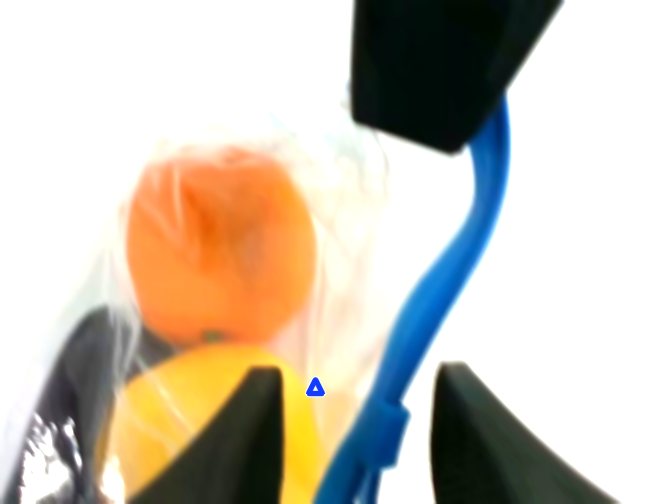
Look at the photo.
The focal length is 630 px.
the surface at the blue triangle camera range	23.5 centimeters.
